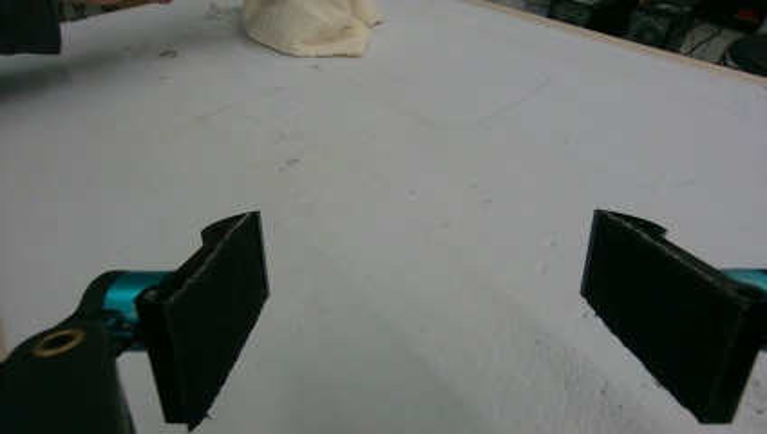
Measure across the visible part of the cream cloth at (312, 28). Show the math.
Real size ≈ 12.8 cm
Edges: (245, 28), (368, 28)
Size in pixels = 368 - 245 = 123 px
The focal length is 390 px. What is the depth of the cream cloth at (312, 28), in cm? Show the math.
Distance = focal length * real size / size in pixels = 390 * 12.8 / 123 = 40.6 cm
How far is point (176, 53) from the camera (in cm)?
39.0
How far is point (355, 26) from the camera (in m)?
0.40
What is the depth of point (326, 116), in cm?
29.6
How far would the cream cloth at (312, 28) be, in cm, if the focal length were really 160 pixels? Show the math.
Distance = focal length * real size / size in pixels = 160 * 12.8 / 123 = 16.7 cm
